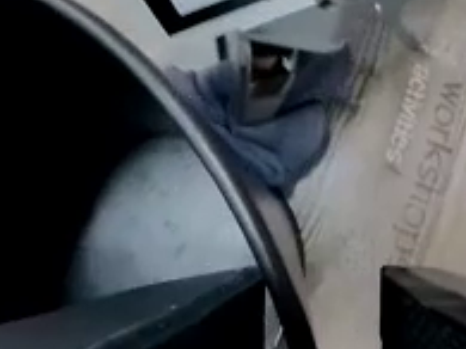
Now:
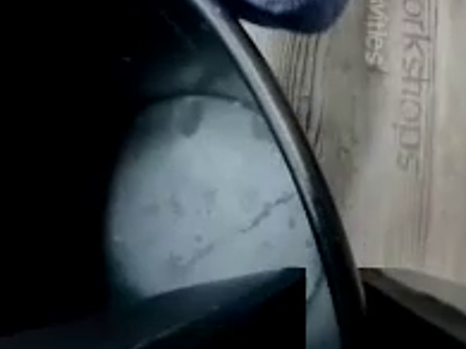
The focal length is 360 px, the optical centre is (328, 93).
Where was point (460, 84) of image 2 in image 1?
out of view
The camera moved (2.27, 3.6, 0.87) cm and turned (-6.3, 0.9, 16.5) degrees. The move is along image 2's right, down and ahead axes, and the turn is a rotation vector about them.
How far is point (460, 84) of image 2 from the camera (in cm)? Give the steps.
In image 1: out of view, so can't triangulate
Depth by eye ~ 31.9 cm
